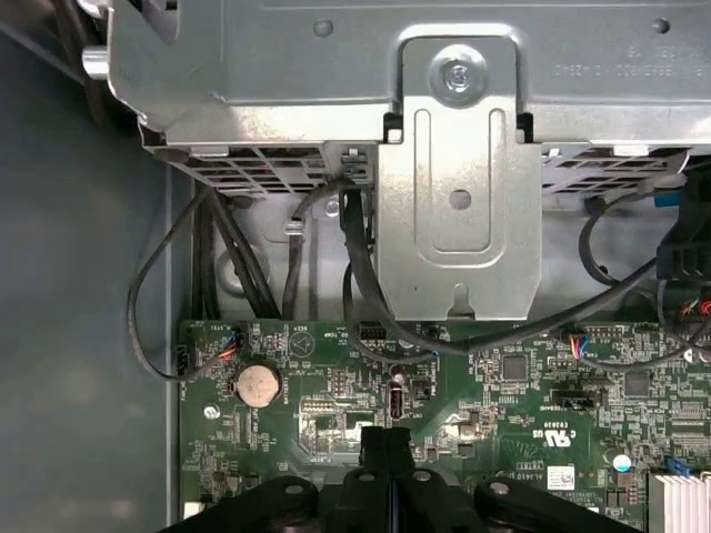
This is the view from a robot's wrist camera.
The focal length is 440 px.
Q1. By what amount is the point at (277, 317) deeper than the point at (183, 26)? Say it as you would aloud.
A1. Nine centimetres

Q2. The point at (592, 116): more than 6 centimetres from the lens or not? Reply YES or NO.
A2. YES

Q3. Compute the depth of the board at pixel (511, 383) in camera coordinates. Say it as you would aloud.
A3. Twenty-one centimetres

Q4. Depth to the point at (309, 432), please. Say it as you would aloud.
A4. Twenty-one centimetres

